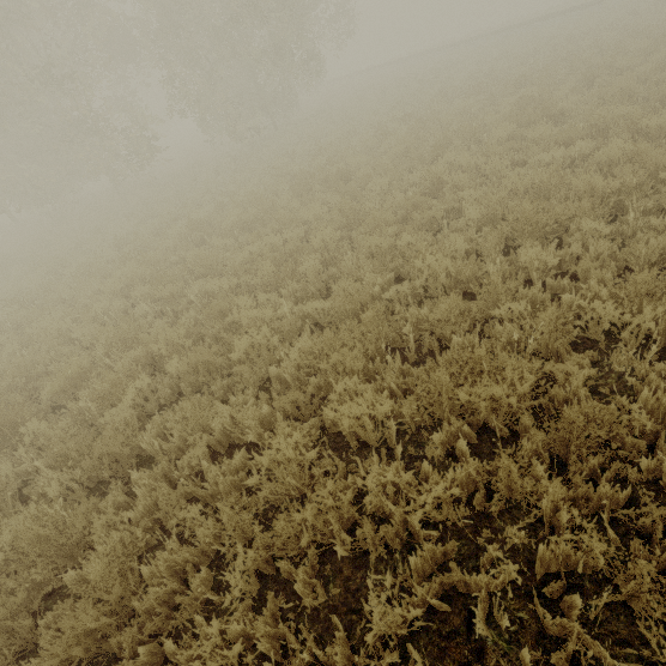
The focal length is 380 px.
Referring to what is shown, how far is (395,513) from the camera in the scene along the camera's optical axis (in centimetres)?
302

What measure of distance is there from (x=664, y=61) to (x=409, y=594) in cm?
1553

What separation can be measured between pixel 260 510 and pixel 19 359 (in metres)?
6.52

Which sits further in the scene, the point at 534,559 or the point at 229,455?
the point at 229,455

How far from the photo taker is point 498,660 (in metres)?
2.41

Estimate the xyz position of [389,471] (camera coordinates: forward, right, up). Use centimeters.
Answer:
(328, 50, -119)

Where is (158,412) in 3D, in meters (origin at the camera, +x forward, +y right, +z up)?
(5.73, -2.52, -1.16)

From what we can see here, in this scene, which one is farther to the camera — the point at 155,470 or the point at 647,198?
the point at 647,198

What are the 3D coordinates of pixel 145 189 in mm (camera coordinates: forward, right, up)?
(20590, -9716, 7479)

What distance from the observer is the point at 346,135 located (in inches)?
633

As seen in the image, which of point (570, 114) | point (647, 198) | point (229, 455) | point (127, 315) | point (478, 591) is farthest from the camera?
point (570, 114)

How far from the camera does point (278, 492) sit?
371cm

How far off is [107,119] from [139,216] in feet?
24.9

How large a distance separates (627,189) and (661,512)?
5.26 meters

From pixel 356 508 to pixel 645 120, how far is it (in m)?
8.71

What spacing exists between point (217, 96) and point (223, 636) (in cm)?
2251

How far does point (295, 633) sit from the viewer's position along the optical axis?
2.93 metres

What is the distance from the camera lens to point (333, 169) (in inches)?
455

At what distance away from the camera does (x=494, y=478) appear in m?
3.04

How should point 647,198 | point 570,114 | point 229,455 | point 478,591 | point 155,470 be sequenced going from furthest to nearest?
point 570,114, point 647,198, point 229,455, point 155,470, point 478,591

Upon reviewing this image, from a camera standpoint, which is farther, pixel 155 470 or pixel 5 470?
pixel 5 470

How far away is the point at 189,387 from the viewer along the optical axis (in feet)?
18.6

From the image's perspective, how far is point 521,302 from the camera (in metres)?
4.42
